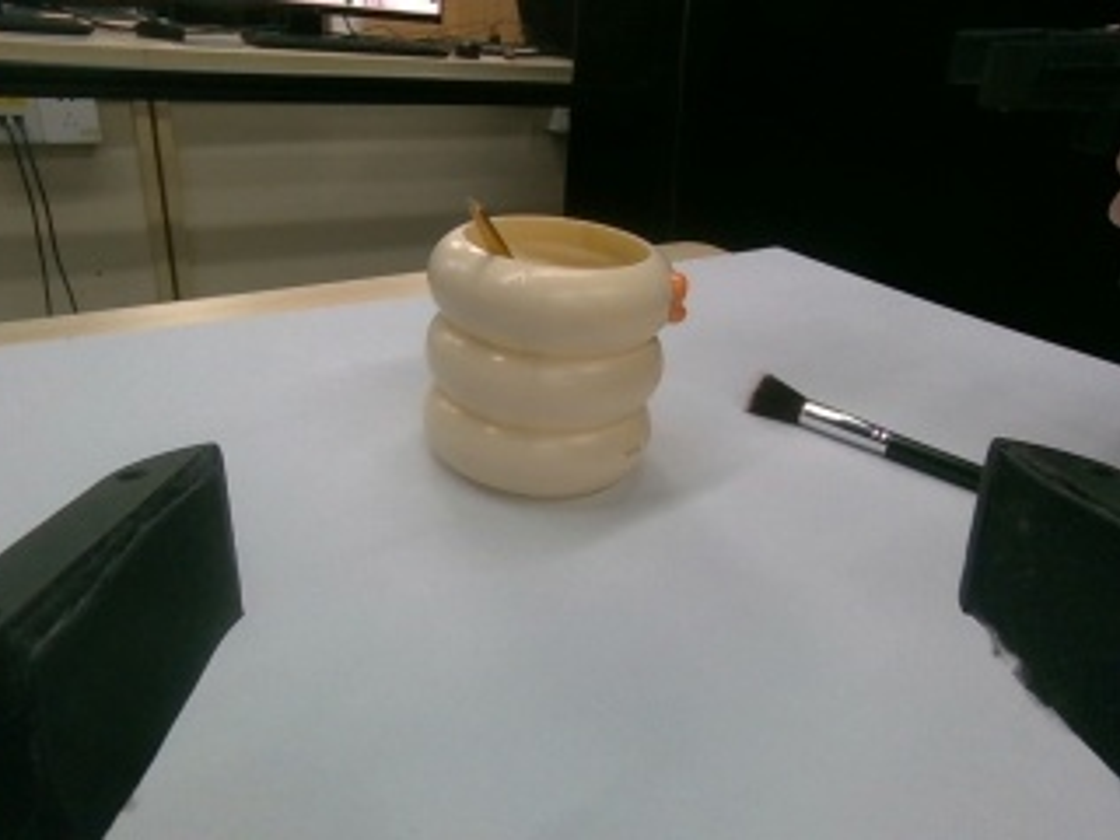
- Judging by the image, how wide do you think the holder is?
(A) 3.7 inches (B) 7.4 inches (C) 1.8 inches
- A
- What's the camera's distance to the brush?
(A) 15.1 inches (B) 134.8 inches (C) 31.3 inches (D) 65.0 inches
- A
- How much is the distance from the holder at [544, 351] to the brush at [869, 428]?
(A) 11.0 inches (B) 7.8 inches
- B
